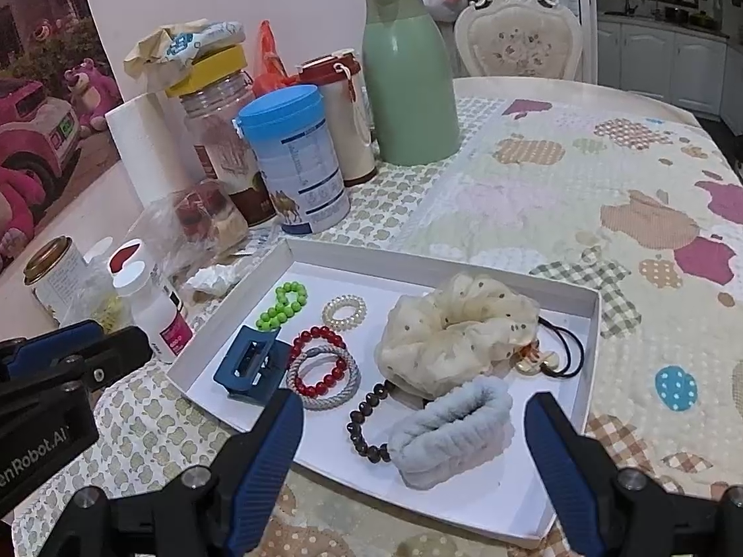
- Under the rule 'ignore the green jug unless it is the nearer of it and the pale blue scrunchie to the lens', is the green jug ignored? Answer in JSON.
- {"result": "yes"}
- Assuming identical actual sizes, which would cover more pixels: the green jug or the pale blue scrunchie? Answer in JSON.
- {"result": "the pale blue scrunchie"}
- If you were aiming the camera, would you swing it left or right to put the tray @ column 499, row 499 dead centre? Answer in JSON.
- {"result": "right"}
